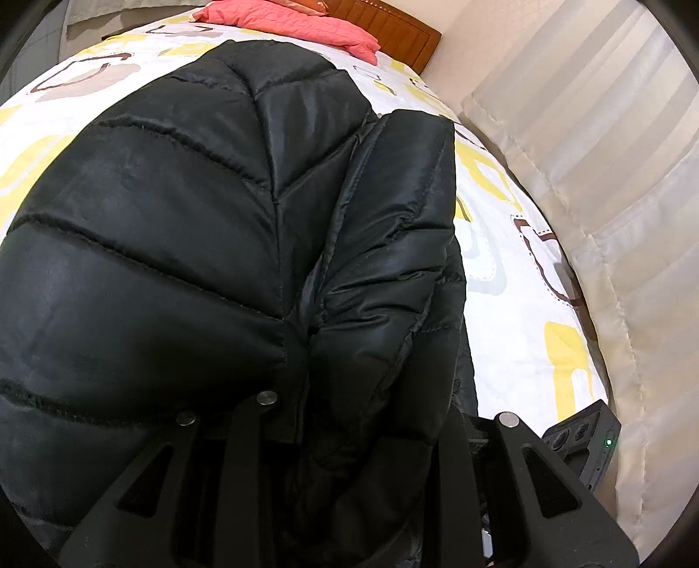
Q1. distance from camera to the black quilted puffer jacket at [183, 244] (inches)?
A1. 3.5 inches

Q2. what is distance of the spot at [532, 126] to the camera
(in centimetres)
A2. 57.8 centimetres

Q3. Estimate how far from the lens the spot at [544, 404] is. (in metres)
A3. 0.237 metres

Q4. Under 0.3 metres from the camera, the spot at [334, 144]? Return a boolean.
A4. True

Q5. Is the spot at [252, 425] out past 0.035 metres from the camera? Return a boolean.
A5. True

